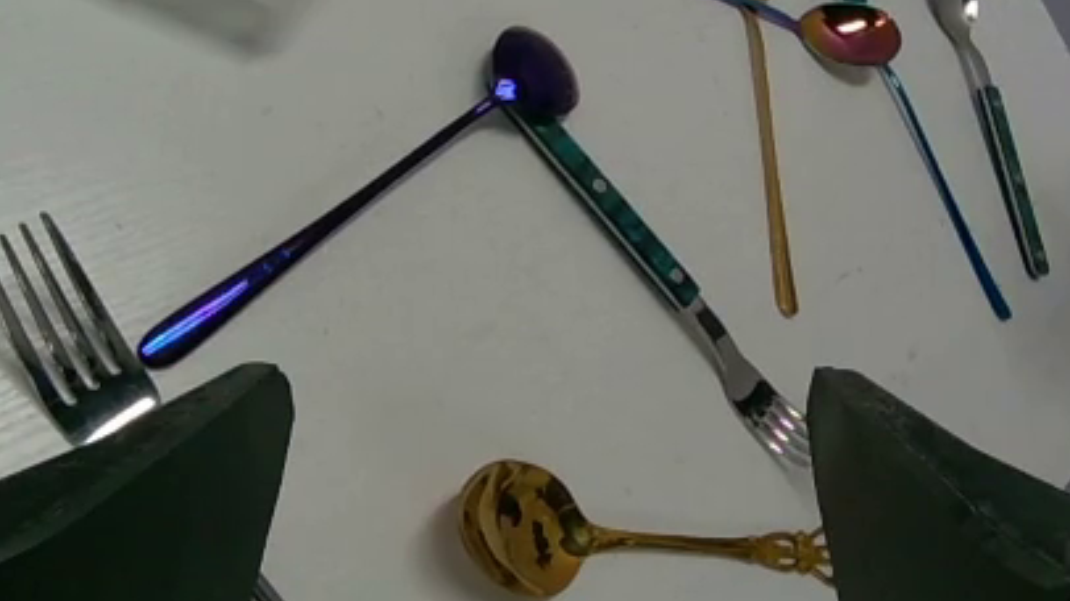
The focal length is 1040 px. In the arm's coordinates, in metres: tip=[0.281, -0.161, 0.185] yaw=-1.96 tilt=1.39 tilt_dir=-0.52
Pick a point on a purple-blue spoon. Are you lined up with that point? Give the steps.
Purple-blue spoon: pixel (367, 199)
Where the gripper would land if it went straight down: (189, 569)
Error right in the image ≈ 0.036 m
Error up in the image ≈ 0.124 m
Image right, in the arm's axes = (cos(yaw), sin(yaw)) = (cos(-1.96), sin(-1.96)) = (-0.379, -0.925)
Image up, in the arm's axes = (-sin(yaw), cos(yaw)) = (0.925, -0.379)
Move = error right × image right + error up × image up = 0.036 × (-0.379, -0.925) + 0.124 × (0.925, -0.379) = (0.101, -0.080) m
Goal = tip + move = (0.281, -0.161) + (0.101, -0.080) = (0.382, -0.241) m
Distance to move = √(0.101² + (-0.080)²) = 0.129 m
Lined up (within 0.02 m)? 0.129 ≥ 0.02, so no
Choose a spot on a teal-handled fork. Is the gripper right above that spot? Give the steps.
Teal-handled fork: pixel (641, 254)
Where the gripper would land if it went straight down: (189, 569)
Error right in the image ≈ 0.145 m
Error up in the image ≈ 0.133 m
Image right, in the arm's axes = (cos(yaw), sin(yaw)) = (cos(-1.96), sin(-1.96)) = (-0.379, -0.925)
Image up, in the arm's axes = (-sin(yaw), cos(yaw)) = (0.925, -0.379)
Move = error right × image right + error up × image up = 0.145 × (-0.379, -0.925) + 0.133 × (0.925, -0.379) = (0.068, -0.185) m
Goal = tip + move = (0.281, -0.161) + (0.068, -0.185) = (0.349, -0.346) m
Distance to move = √(0.068² + (-0.185)²) = 0.197 m
Lined up (within 0.02 m)? 0.197 ≥ 0.02, so no
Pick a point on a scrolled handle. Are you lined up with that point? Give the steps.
Scrolled handle: pixel (784, 552)
Where the gripper would land if it went straight down: (189, 569)
Error right in the image ≈ 0.224 m
Error up in the image ≈ 0.031 m
Image right, in the arm's axes = (cos(yaw), sin(yaw)) = (cos(-1.96), sin(-1.96)) = (-0.379, -0.925)
Image up, in the arm's axes = (-sin(yaw), cos(yaw)) = (0.925, -0.379)
Move = error right × image right + error up × image up = 0.224 × (-0.379, -0.925) + 0.031 × (0.925, -0.379) = (-0.056, -0.219) m
Goal = tip + move = (0.281, -0.161) + (-0.056, -0.219) = (0.225, -0.380) m
Distance to move = √((-0.056)² + (-0.219)²) = 0.226 m
Lined up (within 0.02 m)? 0.226 ≥ 0.02, so no
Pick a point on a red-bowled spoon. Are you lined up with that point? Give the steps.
Red-bowled spoon: pixel (852, 35)
Where the gripper would land if it went straight down: (189, 569)
Error right in the image ≈ 0.270 m
Error up in the image ≈ 0.288 m
Image right, in the arm's axes = (cos(yaw), sin(yaw)) = (cos(-1.96), sin(-1.96)) = (-0.379, -0.925)
Image up, in the arm's axes = (-sin(yaw), cos(yaw)) = (0.925, -0.379)
Move = error right × image right + error up × image up = 0.270 × (-0.379, -0.925) + 0.288 × (0.925, -0.379) = (0.164, -0.359) m
Goal = tip + move = (0.281, -0.161) + (0.164, -0.359) = (0.445, -0.520) m
Distance to move = √(0.164² + (-0.359)²) = 0.395 m
Lined up (within 0.02 m)? 0.395 ≥ 0.02, so no
